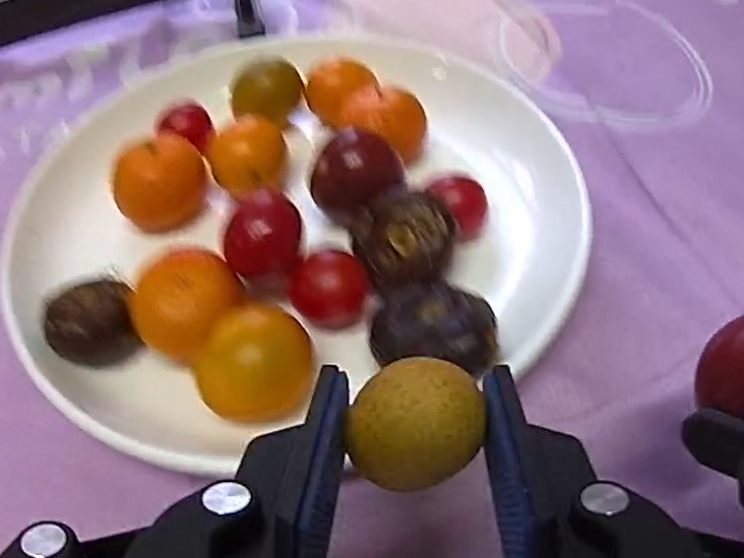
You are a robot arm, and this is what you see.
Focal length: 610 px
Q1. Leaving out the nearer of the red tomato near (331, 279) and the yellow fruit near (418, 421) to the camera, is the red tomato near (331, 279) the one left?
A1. yes

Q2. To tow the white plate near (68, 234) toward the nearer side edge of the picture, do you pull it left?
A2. yes

